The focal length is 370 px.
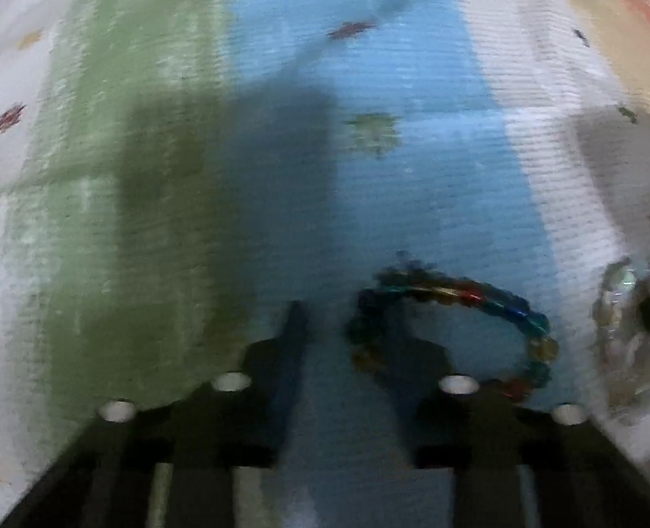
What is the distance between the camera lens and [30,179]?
12.6cm

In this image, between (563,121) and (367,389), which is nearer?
(367,389)

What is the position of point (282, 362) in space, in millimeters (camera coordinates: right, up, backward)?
(-11, -25, -91)

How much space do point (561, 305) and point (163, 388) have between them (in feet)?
0.47

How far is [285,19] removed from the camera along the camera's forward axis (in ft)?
0.49

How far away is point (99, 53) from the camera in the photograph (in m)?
0.14

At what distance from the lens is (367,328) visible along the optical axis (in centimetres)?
12.0

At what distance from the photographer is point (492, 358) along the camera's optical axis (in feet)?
0.39

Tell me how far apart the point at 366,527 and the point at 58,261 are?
0.15 m

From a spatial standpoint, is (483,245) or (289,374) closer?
(289,374)

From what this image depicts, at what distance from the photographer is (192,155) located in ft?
0.43

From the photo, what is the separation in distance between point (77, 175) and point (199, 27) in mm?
92

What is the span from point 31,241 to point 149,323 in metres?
0.07

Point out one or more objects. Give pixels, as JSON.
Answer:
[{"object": "colourful bead bracelet", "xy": [465, 329]}]

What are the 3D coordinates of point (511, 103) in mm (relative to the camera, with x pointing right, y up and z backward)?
(82, 69, -138)

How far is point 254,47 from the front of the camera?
0.15 m

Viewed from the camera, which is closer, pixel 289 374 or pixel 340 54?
pixel 289 374

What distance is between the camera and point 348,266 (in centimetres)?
12.5
